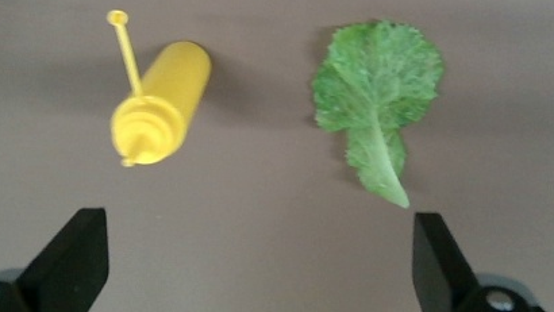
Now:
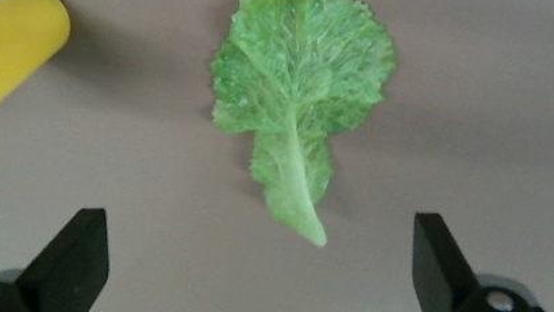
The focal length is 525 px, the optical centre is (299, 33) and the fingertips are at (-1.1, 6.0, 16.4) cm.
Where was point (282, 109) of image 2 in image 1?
[367, 109]
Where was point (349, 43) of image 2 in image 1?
[408, 58]
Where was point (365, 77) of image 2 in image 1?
[423, 81]
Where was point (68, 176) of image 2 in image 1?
[212, 177]
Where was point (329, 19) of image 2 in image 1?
[393, 42]
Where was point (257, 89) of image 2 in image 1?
[346, 98]
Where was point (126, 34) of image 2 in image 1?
[250, 68]
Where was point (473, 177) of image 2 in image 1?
[511, 149]
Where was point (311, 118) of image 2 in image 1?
[386, 115]
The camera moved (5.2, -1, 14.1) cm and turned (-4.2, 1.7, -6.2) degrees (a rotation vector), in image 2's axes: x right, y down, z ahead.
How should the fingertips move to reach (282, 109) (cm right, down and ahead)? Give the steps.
Same point in image 1: (367, 109)
Lens distortion: small
With the camera's turn undone = (367, 109) rotated by (4.2, -1.7, 6.2) degrees = (344, 76)
Parallax in x = 344 − 282 = 62 px
Pixels from centre = 344 − 299 = 45 px
Depth = (focal length × move right − pixels from centre × move ahead) ÷ parallax = (525 × 5.2 − 45 × 14.1) ÷ 62 = (2730 − 634.5) ÷ 62 = 2095.5 ÷ 62 = 33.8 cm
Right of the camera = (x − centre x) × depth ÷ focal length = (282 − 299) × 33.8 ÷ 525 = -1.1 cm
Down from the camera = (y − centre y) × depth ÷ focal length = (109 − 33) × 33.8 ÷ 525 = 4.9 cm
Offset = (right, down, depth) − fingertips = (-1.1, 4.9, 33.8) − (-1.1, 6.0, 16.4) = (0.0, -1.1, 17.4) cm
Would the fingertips close on that exact spot? no
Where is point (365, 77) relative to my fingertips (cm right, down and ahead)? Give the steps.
Same point in image 1: (423, 81)
Lens distortion: small
With the camera's turn undone = (423, 81) rotated by (4.2, -1.7, 6.2) degrees = (402, 54)
Parallax in x = 402 − 365 = 37 px
Pixels from centre = 402 − 299 = 103 px
Depth = (focal length × move right − pixels from centre × move ahead) ÷ parallax = (525 × 5.2 − 103 × 14.1) ÷ 37 = (2730 − 1452.3) ÷ 37 = 1277.7 ÷ 37 = 34.5 cm
Right of the camera = (x − centre x) × depth ÷ focal length = (365 − 299) × 34.5 ÷ 525 = 4.3 cm
Down from the camera = (y − centre y) × depth ÷ focal length = (77 − 33) × 34.5 ÷ 525 = 2.9 cm
Offset = (right, down, depth) − fingertips = (4.3, 2.9, 34.5) − (-1.1, 6.0, 16.4) = (5.4, -3.1, 18.1) cm
Would the fingertips close on that exact spot? no
